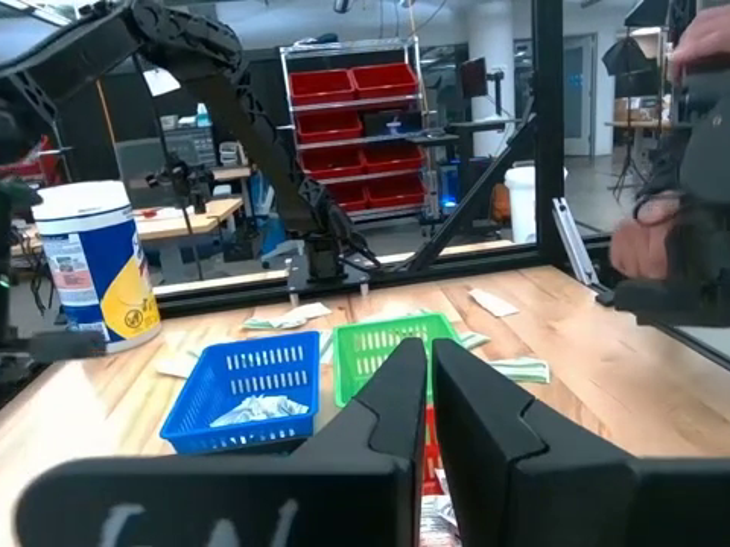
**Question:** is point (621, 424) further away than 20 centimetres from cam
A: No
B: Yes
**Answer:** B

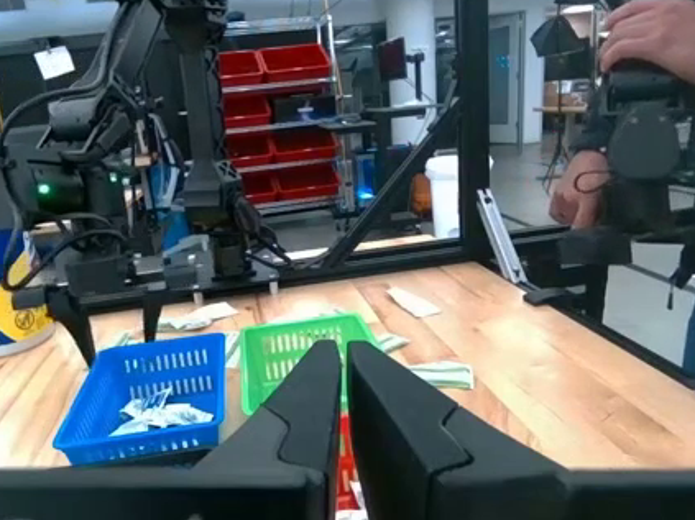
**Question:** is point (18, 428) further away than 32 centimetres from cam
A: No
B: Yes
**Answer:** B

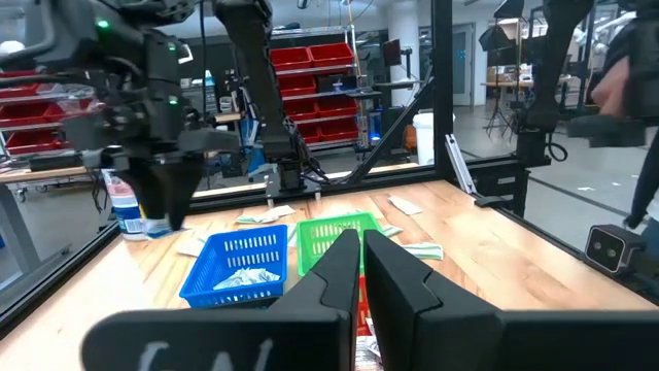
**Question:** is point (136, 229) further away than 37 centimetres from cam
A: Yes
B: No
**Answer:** A

